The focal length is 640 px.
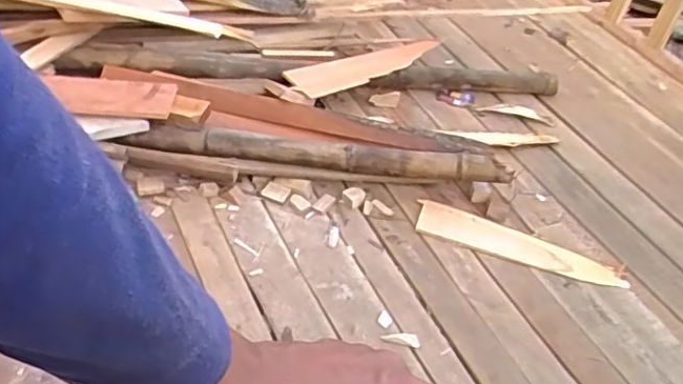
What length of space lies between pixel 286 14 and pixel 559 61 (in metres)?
0.981

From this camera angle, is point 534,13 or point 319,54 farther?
point 534,13

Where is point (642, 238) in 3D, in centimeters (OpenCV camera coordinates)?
(75.4, 11.6, 160.0)

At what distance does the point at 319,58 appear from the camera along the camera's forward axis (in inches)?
73.87

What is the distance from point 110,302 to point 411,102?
1759 mm

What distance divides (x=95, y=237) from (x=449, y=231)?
53.90 inches

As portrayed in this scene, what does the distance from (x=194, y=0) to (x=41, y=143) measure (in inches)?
69.83

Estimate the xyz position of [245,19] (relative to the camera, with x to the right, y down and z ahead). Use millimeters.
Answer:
(-291, -522, 1929)

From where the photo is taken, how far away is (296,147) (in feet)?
5.024

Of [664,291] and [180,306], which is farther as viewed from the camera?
[664,291]

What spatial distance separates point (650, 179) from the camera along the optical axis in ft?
5.799

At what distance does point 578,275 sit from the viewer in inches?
58.70

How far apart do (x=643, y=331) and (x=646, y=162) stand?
0.618m

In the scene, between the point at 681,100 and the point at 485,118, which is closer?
the point at 485,118

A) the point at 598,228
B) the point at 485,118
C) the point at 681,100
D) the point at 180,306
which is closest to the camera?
the point at 180,306

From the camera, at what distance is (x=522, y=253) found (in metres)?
1.511

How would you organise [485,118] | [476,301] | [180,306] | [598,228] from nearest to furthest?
[180,306] → [476,301] → [598,228] → [485,118]

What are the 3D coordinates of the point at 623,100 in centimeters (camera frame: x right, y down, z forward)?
(91.6, -29.7, 207.4)

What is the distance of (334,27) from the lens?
1.978m

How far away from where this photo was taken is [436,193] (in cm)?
159.9

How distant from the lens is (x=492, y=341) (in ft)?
4.429

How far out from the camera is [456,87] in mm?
1953

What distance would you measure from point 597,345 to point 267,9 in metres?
1.285
